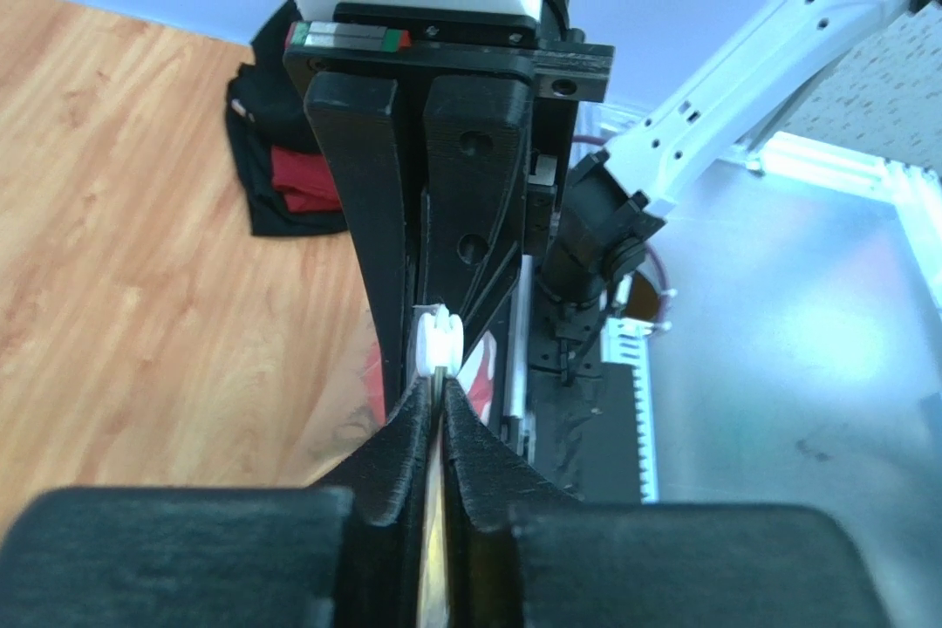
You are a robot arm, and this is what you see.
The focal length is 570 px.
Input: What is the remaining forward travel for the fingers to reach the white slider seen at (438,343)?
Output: 0.012 metres
